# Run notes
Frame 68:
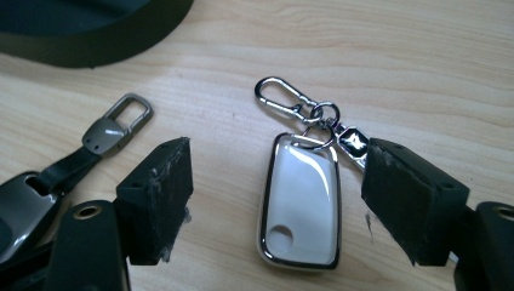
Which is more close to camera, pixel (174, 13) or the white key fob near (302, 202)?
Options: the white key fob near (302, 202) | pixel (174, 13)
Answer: the white key fob near (302, 202)
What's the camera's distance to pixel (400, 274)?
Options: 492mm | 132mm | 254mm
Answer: 132mm
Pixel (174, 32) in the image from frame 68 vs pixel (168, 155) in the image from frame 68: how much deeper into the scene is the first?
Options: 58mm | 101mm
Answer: 101mm
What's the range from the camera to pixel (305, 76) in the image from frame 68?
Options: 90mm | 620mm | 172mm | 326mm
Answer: 172mm
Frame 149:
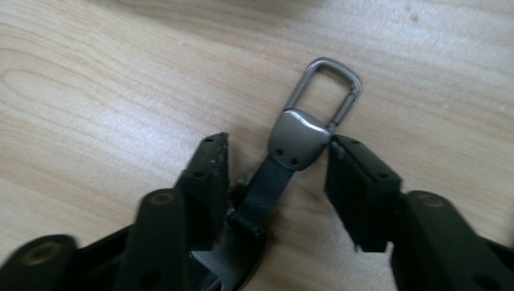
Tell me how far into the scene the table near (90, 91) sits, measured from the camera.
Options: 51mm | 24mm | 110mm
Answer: 110mm
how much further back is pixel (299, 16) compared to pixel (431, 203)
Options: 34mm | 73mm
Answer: 34mm
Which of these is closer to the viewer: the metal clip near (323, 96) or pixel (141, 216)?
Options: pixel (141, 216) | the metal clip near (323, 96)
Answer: pixel (141, 216)
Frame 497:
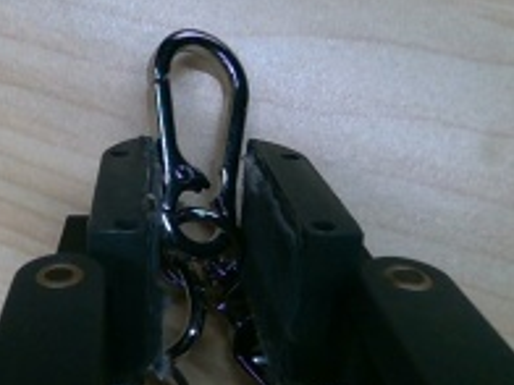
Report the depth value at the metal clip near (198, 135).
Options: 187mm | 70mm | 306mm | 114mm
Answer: 114mm
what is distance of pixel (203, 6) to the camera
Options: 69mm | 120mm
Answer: 120mm
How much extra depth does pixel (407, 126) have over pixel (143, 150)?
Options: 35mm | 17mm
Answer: 35mm
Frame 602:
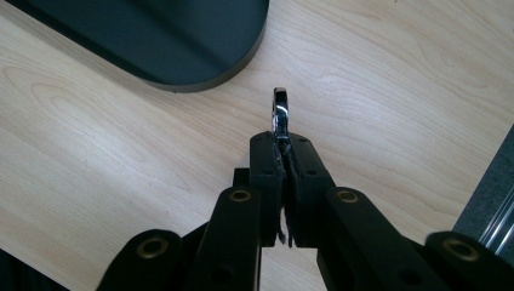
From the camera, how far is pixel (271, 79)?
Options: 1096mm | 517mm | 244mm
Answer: 244mm
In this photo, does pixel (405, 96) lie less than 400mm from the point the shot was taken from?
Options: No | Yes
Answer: Yes
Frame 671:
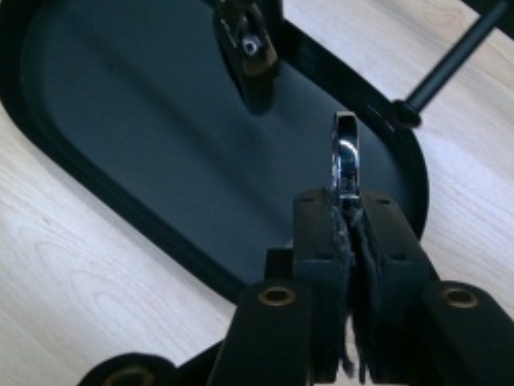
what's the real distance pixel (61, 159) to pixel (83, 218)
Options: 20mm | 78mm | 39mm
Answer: 39mm
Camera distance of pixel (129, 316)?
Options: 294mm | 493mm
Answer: 294mm
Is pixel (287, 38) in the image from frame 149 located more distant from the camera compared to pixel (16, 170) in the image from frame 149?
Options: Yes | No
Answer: No
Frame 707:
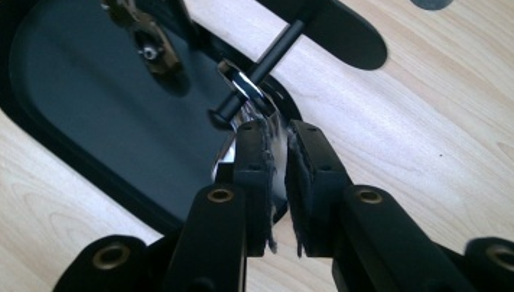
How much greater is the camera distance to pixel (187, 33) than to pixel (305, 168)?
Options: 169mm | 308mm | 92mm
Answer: 169mm
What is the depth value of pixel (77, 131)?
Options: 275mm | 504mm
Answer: 275mm
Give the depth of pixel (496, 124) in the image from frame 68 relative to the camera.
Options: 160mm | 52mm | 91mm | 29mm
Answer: 160mm
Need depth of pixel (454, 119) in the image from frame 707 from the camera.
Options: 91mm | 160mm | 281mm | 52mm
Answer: 281mm
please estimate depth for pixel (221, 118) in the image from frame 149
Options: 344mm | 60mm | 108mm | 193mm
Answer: 108mm
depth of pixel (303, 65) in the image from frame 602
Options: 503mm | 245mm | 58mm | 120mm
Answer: 245mm
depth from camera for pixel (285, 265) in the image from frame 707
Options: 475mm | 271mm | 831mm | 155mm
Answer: 271mm
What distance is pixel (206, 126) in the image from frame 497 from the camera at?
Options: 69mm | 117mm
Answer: 117mm
